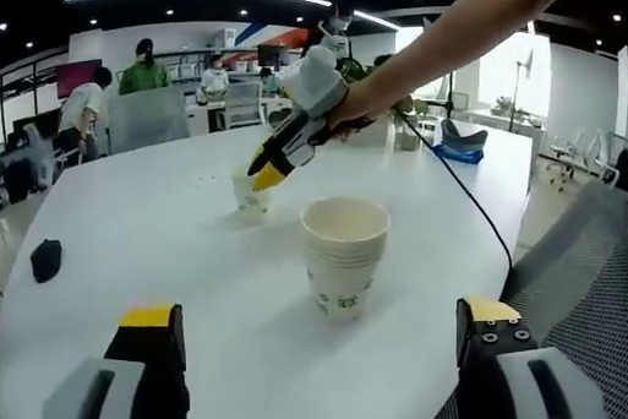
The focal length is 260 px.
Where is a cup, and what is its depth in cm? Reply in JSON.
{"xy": [344, 228], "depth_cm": 23.8}
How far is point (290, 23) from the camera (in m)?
5.32
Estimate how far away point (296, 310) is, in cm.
24.4
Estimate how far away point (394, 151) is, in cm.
82.6
